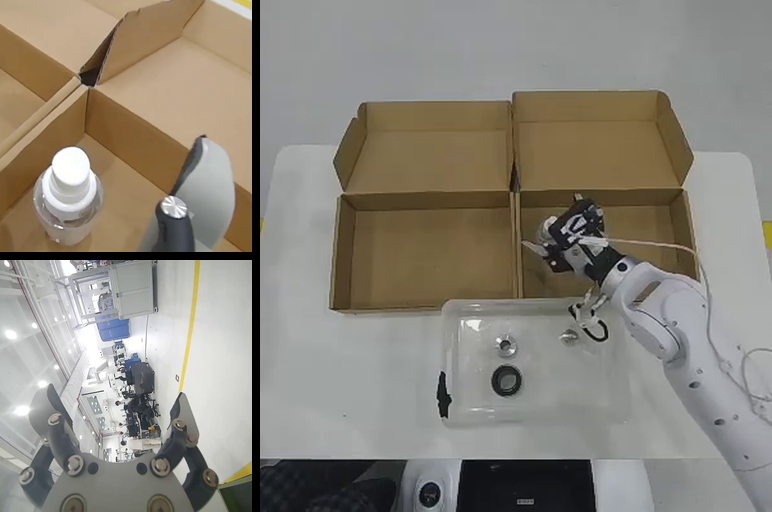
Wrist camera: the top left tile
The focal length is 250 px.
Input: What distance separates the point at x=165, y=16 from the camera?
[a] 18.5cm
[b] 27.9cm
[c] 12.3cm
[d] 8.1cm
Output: b
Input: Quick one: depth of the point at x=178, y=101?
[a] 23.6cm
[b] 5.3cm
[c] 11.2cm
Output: a
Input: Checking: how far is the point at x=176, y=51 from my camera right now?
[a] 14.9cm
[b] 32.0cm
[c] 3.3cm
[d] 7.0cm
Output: b
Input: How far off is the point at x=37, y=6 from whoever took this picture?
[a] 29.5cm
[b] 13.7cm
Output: a
